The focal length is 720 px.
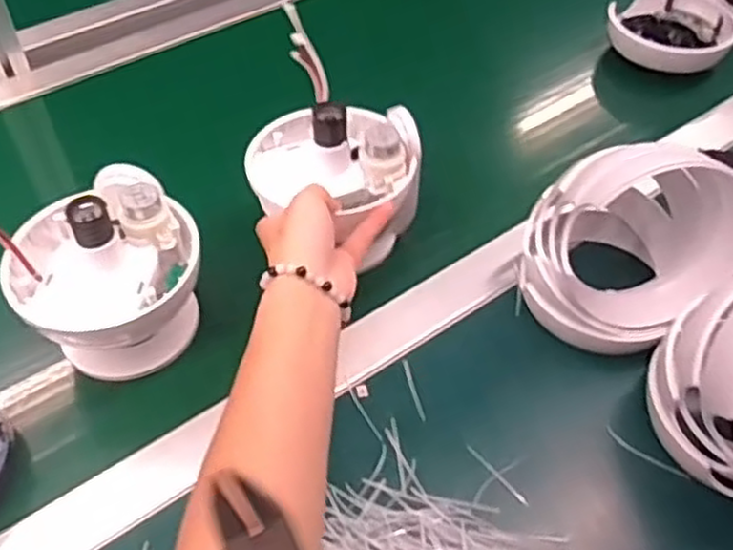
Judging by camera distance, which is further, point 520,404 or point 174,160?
point 174,160

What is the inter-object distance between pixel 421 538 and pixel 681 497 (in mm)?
156

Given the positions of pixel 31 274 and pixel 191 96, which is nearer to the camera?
pixel 31 274

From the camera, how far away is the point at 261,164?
19.78 inches

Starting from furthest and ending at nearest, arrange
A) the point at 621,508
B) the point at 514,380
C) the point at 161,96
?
the point at 161,96, the point at 514,380, the point at 621,508

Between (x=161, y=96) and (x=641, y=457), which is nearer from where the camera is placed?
(x=641, y=457)

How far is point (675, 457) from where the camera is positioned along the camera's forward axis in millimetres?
435

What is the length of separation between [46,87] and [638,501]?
0.651 m

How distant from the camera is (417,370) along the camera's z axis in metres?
0.473

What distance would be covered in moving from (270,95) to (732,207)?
29.02 inches

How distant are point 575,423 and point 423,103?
0.589 metres

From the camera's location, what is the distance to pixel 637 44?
0.692 meters

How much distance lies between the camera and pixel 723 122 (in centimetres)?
71.6

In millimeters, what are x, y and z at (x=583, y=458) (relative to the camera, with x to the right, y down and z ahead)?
(131, 111, 440)

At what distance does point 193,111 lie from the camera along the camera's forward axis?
1059 mm

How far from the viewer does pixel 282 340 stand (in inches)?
14.54

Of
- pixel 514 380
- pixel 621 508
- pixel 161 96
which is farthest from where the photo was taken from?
pixel 161 96

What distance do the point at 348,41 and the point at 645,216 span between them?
53.7 cm

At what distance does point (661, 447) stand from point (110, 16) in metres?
0.734

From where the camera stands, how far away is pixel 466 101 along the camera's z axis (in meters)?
0.932

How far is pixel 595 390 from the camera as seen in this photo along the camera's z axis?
1.523 feet

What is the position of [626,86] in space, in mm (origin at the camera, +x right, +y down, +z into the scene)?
(263, -191, 728)

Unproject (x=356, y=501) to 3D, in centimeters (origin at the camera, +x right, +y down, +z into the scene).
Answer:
(-0.6, 13.0, 41.8)
